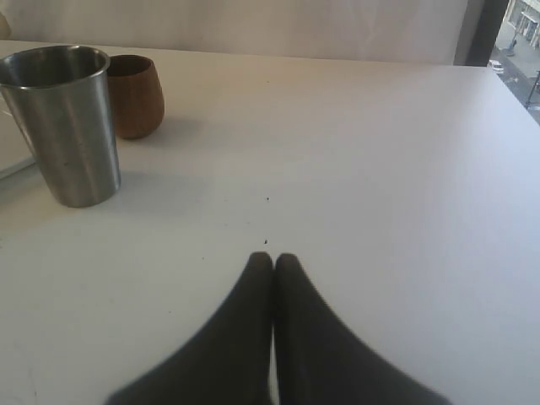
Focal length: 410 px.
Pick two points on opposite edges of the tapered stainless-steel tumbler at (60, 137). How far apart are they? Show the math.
True size: about 13.4 cm
Edges: (52, 46), (66, 205)
Apparent size = sqrt((66 - 52)^2 + (205 - 46)^2) = 160 px
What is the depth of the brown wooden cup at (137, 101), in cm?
45.0
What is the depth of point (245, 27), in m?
0.68
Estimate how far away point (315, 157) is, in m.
0.44
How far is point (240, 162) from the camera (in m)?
0.43
